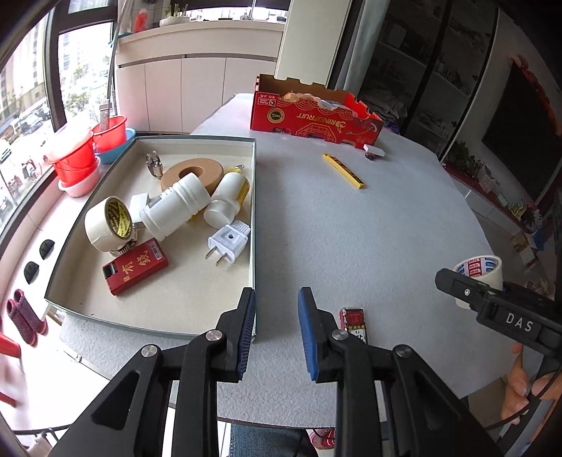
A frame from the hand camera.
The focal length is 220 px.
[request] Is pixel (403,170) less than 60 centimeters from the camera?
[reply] yes
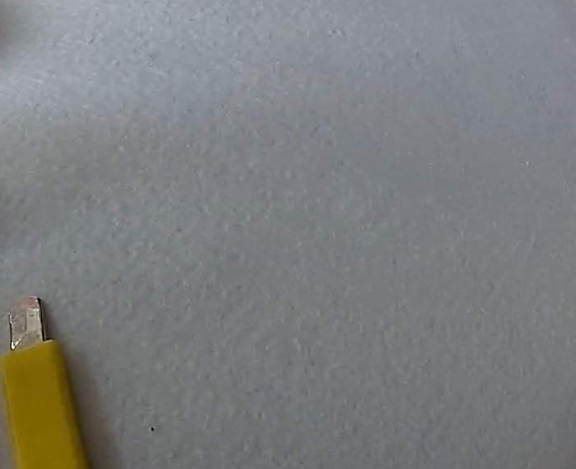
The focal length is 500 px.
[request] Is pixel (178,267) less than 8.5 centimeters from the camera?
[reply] no
